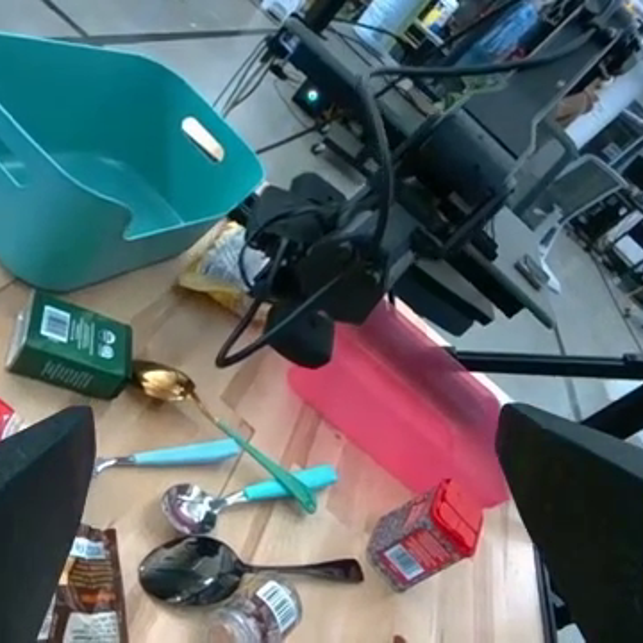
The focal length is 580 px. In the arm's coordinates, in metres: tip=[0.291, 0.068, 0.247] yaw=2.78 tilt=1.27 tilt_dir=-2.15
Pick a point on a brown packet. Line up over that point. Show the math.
Brown packet: pixel (88, 606)
Spot straight below the gripper: below the picture
Gap right in the picture ≈ 0.049 m
Gap up in the picture ≈ 0.065 m
Picture right, in the arm's axes = (cos(yaw), sin(yaw)) = (cos(2.78), sin(2.78)) = (-0.935, 0.354)
Picture up, in the arm's axes = (-sin(yaw), cos(yaw)) = (-0.354, -0.935)
Move = gap right × picture right + gap up × picture up = 0.049 × (-0.935, 0.354) + 0.065 × (-0.354, -0.935) = (-0.069, -0.043) m
New position = tip + move = (0.291, 0.068) + (-0.069, -0.043) = (0.222, 0.025) m
Distance to move = √((-0.069)² + (-0.043)²) = 0.081 m
Lined up before moving (within 0.02 m)? 0.081 ≥ 0.02, so no
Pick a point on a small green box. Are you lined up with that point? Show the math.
Small green box: pixel (72, 347)
Spot straight below the gripper: below the picture
Gap right in the picture ≈ -0.003 m
Gap up in the picture ≈ 0.228 m
Picture right, in the arm's axes = (cos(yaw), sin(yaw)) = (cos(2.78), sin(2.78)) = (-0.935, 0.354)
Picture up, in the arm's axes = (-sin(yaw), cos(yaw)) = (-0.354, -0.935)
Move = gap right × picture right + gap up × picture up = -0.003 × (-0.935, 0.354) + 0.228 × (-0.354, -0.935) = (-0.078, -0.214) m
New position = tip + move = (0.291, 0.068) + (-0.078, -0.214) = (0.213, -0.146) m
Distance to move = √((-0.078)² + (-0.214)²) = 0.228 m
Lined up (within 0.02 m)? 0.228 ≥ 0.02, so no
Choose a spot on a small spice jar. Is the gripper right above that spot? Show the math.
Small spice jar: pixel (259, 617)
Spot straight below the gripper: below the picture
Gap right in the picture ≈ 0.152 m
Gap up in the picture ≈ 0.078 m
Picture right, in the arm's axes = (cos(yaw), sin(yaw)) = (cos(2.78), sin(2.78)) = (-0.935, 0.354)
Picture up, in the arm's axes = (-sin(yaw), cos(yaw)) = (-0.354, -0.935)
Move = gap right × picture right + gap up × picture up = 0.152 × (-0.935, 0.354) + 0.078 × (-0.354, -0.935) = (-0.170, -0.019) m
New position = tip + move = (0.291, 0.068) + (-0.170, -0.019) = (0.121, 0.049) m
Distance to move = √((-0.170)² + (-0.019)²) = 0.171 m
Lined up (within 0.02 m)? 0.171 ≥ 0.02, so no
